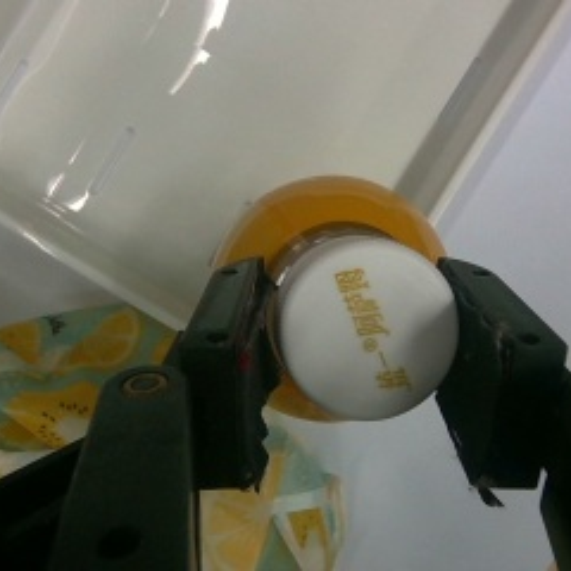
Is the 0.014 m finger gap too small to fit the white cap at column 367, row 305?
(A) Yes
(B) No
A
The location of the small bottle at column 355, row 350: how do I move the white cap at column 367, row 305 there, using the camera's left/right, up/down and forward/back?
0.002 m to the left; 0.008 m down; 0.000 m forward.
